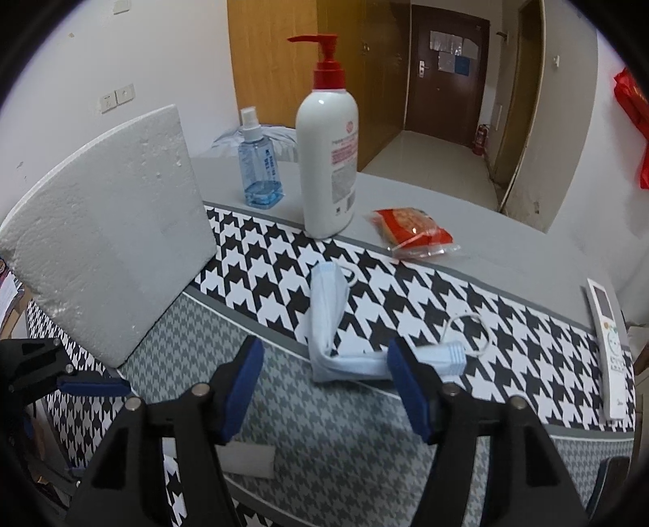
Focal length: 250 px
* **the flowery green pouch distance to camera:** No flowery green pouch in this image
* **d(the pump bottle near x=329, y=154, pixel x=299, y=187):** 0.16 m
